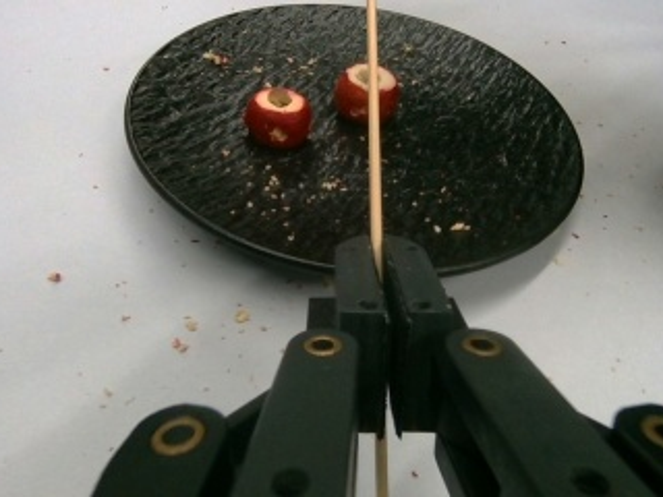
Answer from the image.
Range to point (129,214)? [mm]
I'd estimate 183 mm.
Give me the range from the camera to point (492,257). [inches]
That's 6.2 in.
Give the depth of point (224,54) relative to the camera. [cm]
The depth is 24.0 cm.
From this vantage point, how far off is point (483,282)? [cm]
Its depth is about 17.8 cm.
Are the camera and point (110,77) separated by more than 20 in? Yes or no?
no
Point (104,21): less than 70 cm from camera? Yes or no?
yes
